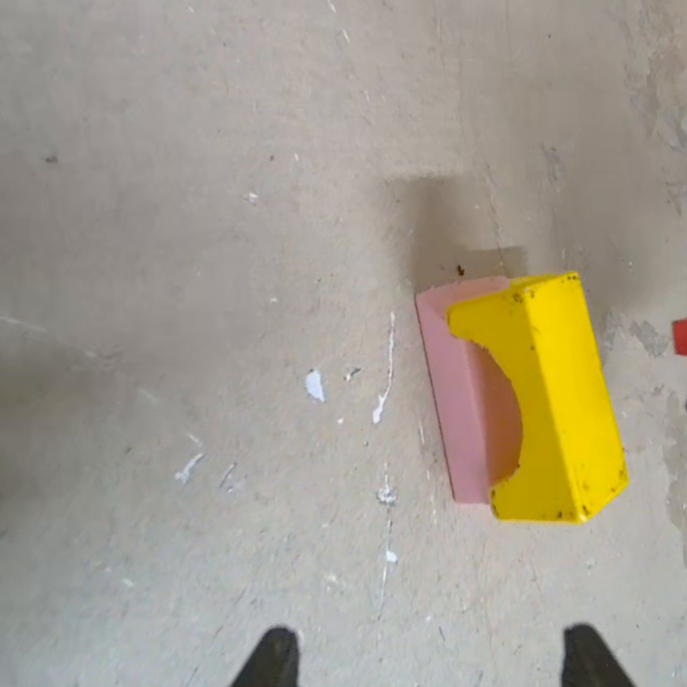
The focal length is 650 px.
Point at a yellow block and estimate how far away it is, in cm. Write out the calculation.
Location: (528, 321)
Opposite edges: (510, 285), (568, 520)
Apparent size = √((568 - 510)² + (520 - 285)²) = 242 px
Actual size ≈ 5.8 cm
Depth = focal length · actual size / apparent size = 650 · 5.8 / 242 = 15.6 cm
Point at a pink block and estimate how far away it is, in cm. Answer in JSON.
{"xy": [476, 407], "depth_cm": 18.7}
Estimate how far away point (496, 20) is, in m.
0.260
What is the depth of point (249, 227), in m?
0.160
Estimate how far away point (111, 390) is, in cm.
13.0
